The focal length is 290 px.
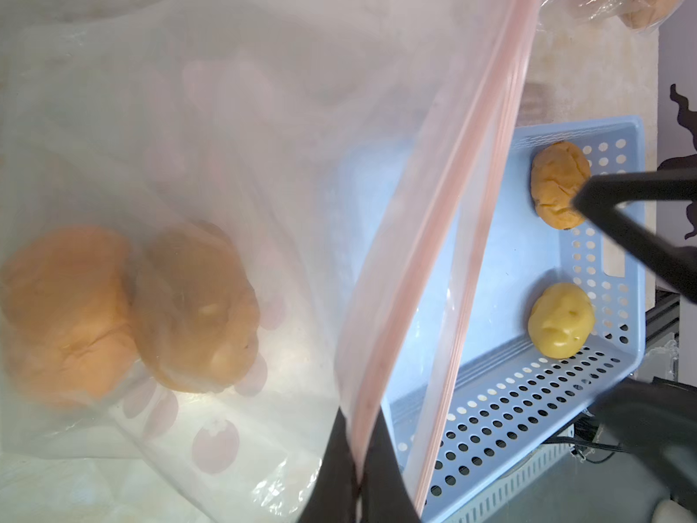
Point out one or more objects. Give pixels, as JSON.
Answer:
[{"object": "clear plastic zipper bag", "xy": [250, 136]}]

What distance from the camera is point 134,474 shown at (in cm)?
20.8

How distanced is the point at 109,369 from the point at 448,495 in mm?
249

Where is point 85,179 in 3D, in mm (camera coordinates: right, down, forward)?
(-159, -47, 179)

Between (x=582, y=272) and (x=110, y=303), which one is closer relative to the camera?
(x=110, y=303)

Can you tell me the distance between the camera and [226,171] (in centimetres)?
21.0

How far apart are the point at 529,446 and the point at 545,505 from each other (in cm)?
26.7

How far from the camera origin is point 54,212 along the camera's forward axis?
175mm

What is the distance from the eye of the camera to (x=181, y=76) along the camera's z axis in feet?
0.632

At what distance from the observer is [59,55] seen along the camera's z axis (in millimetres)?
169

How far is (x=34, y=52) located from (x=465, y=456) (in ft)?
1.301

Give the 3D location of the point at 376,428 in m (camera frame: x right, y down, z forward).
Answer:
(0.008, 0.042, 0.080)

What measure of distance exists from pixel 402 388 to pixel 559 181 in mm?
265

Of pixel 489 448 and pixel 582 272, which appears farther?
pixel 582 272

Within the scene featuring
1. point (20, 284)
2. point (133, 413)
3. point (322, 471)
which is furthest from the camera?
point (133, 413)

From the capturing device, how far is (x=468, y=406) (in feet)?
0.985

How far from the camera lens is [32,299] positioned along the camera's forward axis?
0.150 m

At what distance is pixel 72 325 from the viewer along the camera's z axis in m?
0.153
